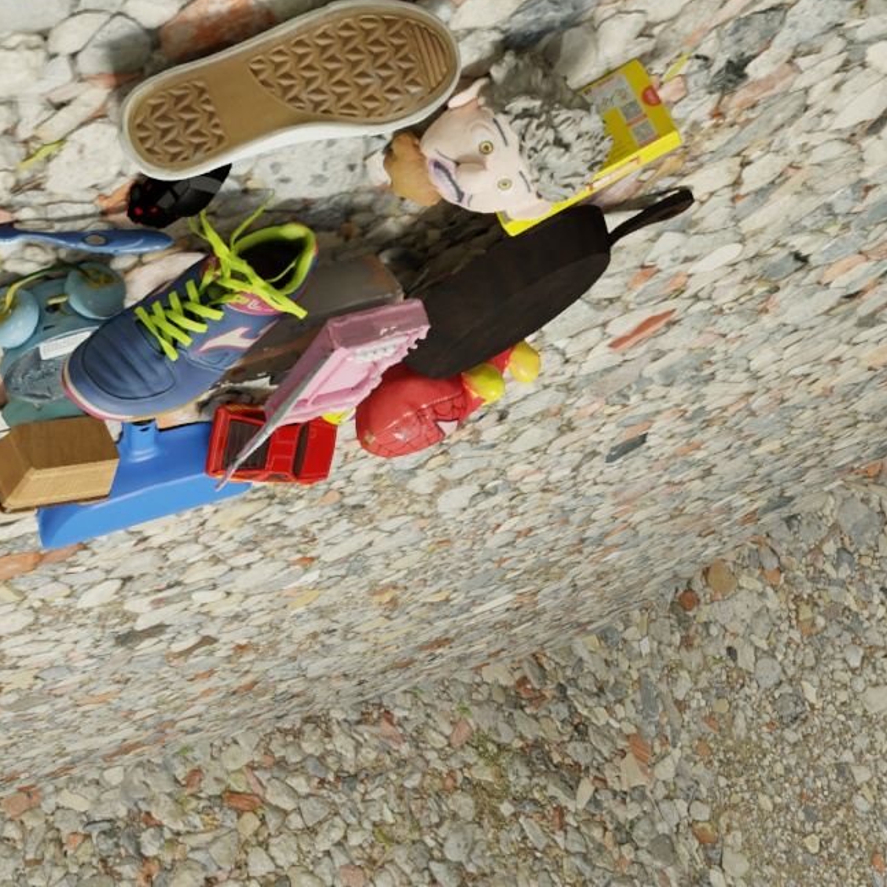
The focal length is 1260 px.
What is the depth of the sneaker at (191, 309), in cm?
95.4
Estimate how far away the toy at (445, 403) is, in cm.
129.5
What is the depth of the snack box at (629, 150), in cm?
100.4
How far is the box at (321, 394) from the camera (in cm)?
108.7
